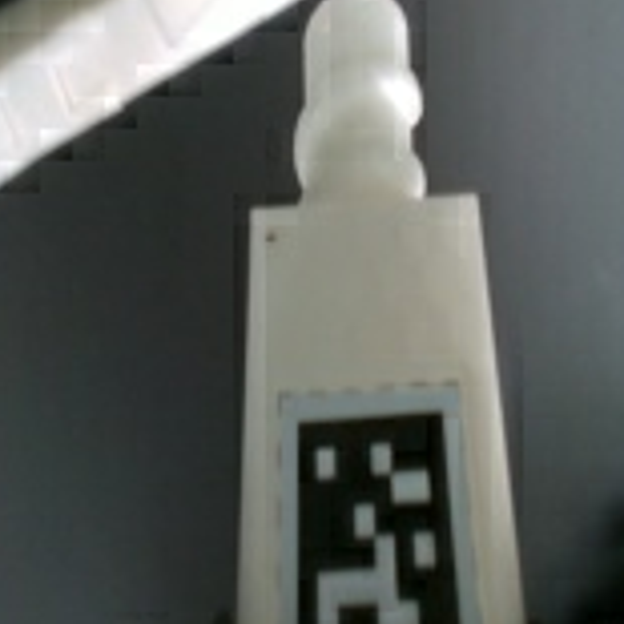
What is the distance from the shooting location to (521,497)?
38.5 centimetres

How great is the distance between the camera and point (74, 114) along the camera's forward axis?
220 mm

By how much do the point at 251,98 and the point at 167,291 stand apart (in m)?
0.07

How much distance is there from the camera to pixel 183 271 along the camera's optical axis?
29.0cm

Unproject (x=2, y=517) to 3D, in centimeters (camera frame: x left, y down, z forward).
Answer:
(16.2, 6.1, 33.9)

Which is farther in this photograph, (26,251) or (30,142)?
(26,251)

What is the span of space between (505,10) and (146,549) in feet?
0.82

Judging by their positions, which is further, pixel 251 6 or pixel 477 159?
pixel 477 159

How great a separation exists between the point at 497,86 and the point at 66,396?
0.708 feet

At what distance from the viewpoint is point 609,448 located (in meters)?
0.38

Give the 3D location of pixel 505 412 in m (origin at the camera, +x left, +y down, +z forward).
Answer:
(-0.109, 0.032, 0.352)

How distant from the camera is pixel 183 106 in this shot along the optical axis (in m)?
0.26

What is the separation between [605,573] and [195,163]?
33.1 cm

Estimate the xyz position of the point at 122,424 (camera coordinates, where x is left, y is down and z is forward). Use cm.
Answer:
(9.5, 3.2, 32.3)

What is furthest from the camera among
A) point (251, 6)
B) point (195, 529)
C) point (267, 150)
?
point (195, 529)

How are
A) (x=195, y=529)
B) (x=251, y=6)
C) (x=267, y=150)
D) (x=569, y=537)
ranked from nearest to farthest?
(x=251, y=6) → (x=267, y=150) → (x=195, y=529) → (x=569, y=537)

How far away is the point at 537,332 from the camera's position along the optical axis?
1.085 ft

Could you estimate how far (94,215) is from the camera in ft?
0.90

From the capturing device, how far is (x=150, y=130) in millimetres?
261

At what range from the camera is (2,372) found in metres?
0.30

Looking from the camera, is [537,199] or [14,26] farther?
[537,199]

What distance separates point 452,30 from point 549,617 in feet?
0.95

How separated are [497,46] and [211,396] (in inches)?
6.49
